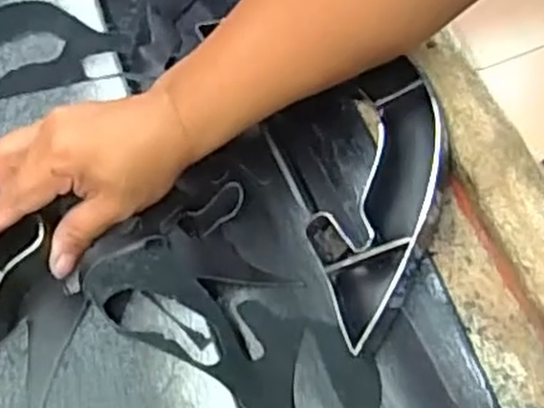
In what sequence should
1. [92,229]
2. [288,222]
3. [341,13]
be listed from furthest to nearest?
1. [288,222]
2. [92,229]
3. [341,13]

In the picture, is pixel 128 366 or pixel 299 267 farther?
pixel 299 267

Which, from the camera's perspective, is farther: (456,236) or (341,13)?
(456,236)

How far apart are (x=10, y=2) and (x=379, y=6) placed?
0.299 metres

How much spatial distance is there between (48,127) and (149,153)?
58mm

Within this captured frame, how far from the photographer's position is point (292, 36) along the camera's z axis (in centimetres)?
42.8

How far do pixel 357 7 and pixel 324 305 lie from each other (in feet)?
0.624

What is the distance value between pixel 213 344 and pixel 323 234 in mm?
99

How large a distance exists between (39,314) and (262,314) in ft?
0.447

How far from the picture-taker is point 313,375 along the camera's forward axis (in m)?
0.480

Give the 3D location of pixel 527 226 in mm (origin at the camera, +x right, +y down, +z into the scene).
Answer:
(154, 14, 446)

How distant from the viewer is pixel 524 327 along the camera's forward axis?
0.455 meters

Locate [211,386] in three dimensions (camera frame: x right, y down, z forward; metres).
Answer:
(-0.035, 0.107, 0.442)

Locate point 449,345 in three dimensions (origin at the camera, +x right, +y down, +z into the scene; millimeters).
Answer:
(107, 86, 447)

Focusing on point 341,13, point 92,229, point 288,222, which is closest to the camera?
point 341,13

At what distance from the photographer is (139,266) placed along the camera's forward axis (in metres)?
0.460

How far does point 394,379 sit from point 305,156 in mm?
168

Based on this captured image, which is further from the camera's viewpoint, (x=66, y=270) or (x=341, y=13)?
(x=66, y=270)

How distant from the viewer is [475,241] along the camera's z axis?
481 millimetres

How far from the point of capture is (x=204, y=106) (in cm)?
44.9

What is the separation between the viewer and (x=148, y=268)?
0.463 m

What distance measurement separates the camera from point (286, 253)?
50.9cm

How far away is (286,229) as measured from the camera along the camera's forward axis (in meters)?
0.515
